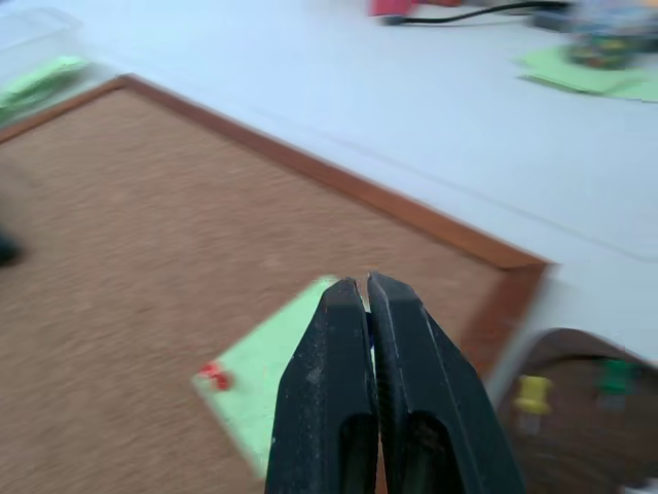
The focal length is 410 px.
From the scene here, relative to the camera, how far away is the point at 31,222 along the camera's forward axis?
246 mm

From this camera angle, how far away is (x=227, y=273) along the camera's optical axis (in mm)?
207

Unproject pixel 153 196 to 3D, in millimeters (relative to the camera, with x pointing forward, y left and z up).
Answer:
(254, 107, 33)

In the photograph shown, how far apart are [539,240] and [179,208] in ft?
0.684

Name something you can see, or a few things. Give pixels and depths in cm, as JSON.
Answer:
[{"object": "green pushpin", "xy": [615, 377], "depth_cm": 15.6}, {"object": "tray", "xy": [577, 413], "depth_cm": 14.8}]

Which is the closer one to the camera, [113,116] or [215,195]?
[215,195]

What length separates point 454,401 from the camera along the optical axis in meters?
0.061

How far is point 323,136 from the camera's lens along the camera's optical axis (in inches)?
11.80

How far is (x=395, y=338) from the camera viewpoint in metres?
0.071

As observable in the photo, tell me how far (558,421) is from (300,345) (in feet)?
0.411

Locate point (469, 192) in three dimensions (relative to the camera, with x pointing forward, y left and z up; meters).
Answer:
(0.250, -0.091, 0.035)

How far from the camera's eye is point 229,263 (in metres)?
0.211

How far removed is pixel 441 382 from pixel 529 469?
10.6 cm

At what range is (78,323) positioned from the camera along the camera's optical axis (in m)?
0.193

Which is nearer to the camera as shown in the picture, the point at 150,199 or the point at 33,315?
the point at 33,315

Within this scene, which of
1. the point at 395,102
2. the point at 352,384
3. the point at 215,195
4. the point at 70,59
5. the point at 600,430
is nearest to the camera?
the point at 352,384

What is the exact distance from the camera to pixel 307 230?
22.4 cm
